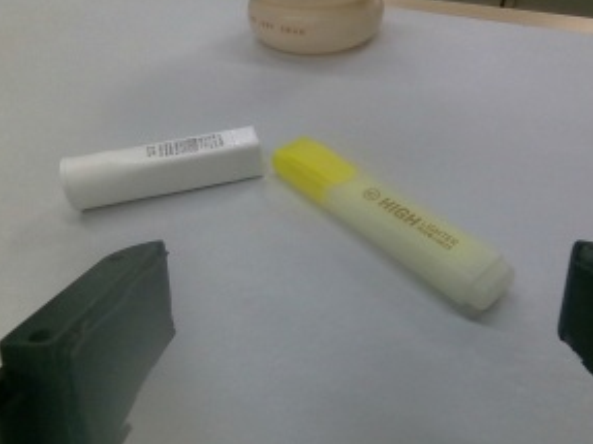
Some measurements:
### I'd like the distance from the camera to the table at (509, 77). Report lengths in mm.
284 millimetres.

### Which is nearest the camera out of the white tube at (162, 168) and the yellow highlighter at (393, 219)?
The yellow highlighter.

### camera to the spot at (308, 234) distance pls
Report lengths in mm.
191 millimetres.

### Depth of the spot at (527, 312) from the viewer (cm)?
15.3 centimetres.

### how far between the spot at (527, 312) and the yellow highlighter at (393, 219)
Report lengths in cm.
5.9 centimetres.

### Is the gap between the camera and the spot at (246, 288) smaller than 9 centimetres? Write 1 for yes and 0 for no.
0

